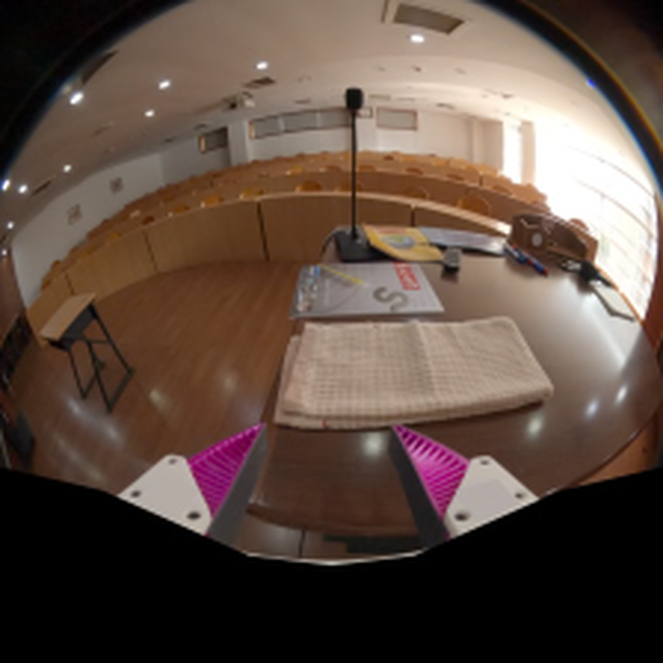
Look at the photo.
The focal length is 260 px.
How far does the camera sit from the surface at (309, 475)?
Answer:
9.5 in or so.
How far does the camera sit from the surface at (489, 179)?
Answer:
123.4 in or so.
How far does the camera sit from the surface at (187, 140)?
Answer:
205.7 in or so.
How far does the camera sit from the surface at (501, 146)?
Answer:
164.4 in or so.
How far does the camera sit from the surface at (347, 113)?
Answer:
205.6 in or so.
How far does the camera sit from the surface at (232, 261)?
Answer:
121.6 in or so.
